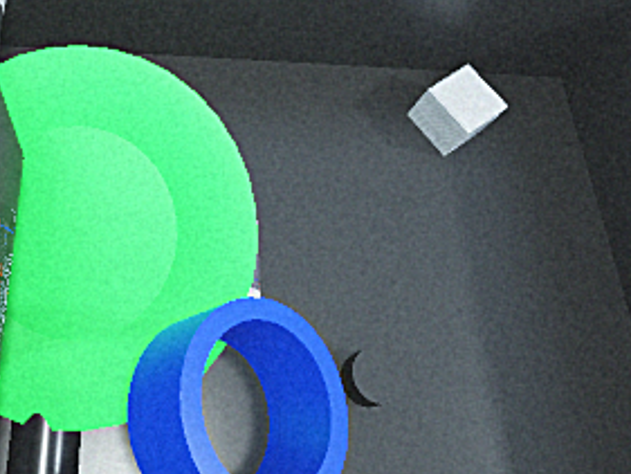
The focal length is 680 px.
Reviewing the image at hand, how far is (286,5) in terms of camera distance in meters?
0.481

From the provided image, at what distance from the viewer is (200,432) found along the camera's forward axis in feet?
0.990

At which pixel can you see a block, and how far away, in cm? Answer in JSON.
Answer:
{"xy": [456, 108], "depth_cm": 53.1}

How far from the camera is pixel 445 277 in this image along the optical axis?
1.754ft

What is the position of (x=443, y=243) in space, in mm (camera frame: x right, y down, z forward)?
(92, 1, 543)

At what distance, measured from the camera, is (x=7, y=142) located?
1.099 ft

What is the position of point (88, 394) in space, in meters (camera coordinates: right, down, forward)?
(-0.131, 0.089, 0.393)

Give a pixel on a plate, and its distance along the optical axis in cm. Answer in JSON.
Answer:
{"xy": [113, 228], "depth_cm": 39.5}

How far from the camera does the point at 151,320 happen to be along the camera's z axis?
1.302 feet

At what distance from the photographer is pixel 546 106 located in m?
0.610

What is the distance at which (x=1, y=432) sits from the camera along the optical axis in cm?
41.9

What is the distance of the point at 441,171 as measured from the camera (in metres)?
0.562
